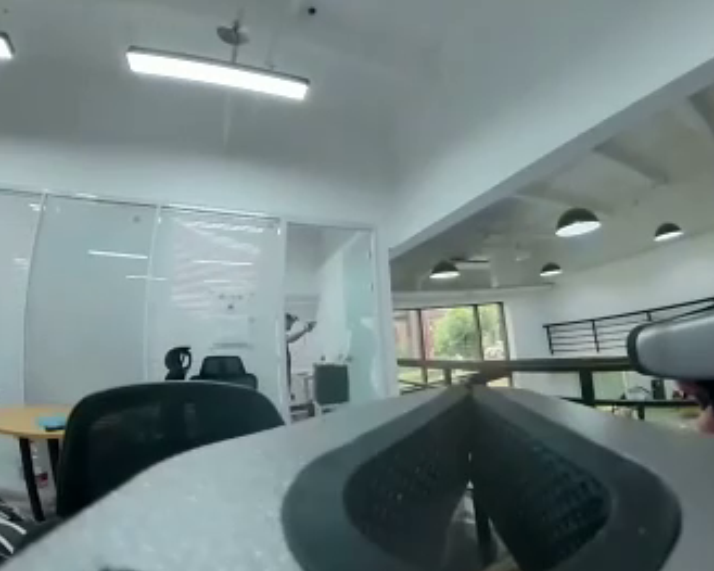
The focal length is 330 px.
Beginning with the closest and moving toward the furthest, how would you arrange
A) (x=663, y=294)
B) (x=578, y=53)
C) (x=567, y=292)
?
(x=578, y=53) → (x=663, y=294) → (x=567, y=292)

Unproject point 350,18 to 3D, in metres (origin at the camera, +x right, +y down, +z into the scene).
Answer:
(-0.197, -2.140, 2.207)

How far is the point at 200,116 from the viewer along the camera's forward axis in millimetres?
2942

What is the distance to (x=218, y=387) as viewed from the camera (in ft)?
1.768

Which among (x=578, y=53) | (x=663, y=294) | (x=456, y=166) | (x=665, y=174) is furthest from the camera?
(x=663, y=294)

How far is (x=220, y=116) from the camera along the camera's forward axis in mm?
2985

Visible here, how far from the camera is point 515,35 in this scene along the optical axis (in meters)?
1.673

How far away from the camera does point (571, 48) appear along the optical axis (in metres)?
1.276

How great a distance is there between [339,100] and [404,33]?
0.973 m

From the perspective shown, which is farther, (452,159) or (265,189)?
(265,189)

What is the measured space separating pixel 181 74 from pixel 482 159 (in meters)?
2.108

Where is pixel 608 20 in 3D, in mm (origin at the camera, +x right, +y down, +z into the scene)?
(1243, -1405, 1018)

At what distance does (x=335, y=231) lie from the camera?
3380mm

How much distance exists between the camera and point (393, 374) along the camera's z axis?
3.256 m

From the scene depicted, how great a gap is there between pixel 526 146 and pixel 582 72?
0.565 m

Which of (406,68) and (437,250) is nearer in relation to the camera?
(406,68)

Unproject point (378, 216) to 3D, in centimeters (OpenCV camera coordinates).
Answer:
(21.0, -72.2, 341.0)

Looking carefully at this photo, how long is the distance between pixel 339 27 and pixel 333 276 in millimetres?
2352

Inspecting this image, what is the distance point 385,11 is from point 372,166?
1611 mm

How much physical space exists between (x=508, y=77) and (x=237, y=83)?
6.008 ft

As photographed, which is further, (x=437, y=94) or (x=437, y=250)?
(x=437, y=250)

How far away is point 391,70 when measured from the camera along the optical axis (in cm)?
254.7

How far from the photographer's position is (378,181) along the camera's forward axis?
136.11 inches
